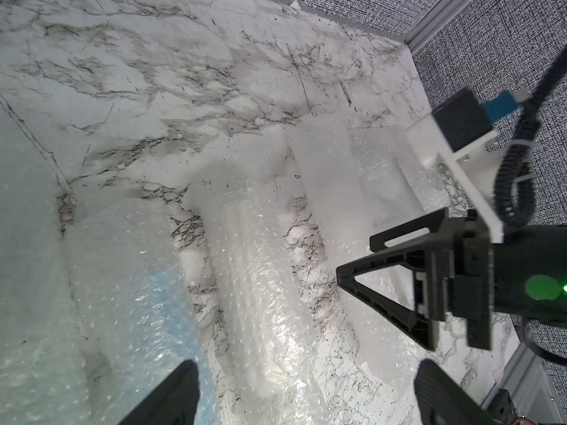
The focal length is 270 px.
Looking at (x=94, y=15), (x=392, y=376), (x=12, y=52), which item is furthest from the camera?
(x=392, y=376)

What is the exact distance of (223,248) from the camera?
0.786ft

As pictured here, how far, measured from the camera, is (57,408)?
0.151 metres

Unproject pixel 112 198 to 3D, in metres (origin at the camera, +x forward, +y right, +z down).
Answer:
(0.254, -0.153, -0.011)

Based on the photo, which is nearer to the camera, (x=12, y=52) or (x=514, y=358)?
(x=12, y=52)

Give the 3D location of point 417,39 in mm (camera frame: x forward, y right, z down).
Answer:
(663, 341, -410)

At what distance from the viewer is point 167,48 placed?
321mm

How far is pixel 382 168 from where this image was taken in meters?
0.456

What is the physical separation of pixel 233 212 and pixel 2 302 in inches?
5.64

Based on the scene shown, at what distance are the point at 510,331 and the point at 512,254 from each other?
555mm

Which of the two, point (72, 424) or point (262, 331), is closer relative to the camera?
point (72, 424)

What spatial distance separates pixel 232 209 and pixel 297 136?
18.3cm

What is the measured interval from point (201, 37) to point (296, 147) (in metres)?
0.172

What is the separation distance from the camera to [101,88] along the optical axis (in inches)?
10.82

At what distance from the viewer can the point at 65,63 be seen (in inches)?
10.47

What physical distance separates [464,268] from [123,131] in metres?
0.305

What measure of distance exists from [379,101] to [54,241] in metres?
0.518

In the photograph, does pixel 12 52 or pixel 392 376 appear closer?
pixel 12 52

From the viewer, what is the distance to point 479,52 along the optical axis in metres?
0.573

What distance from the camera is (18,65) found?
0.248 meters

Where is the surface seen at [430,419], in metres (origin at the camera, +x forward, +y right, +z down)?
(0.078, 0.046, 0.061)

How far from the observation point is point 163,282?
0.679 ft

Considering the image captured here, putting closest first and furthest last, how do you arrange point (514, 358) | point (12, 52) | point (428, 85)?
point (12, 52) → point (514, 358) → point (428, 85)
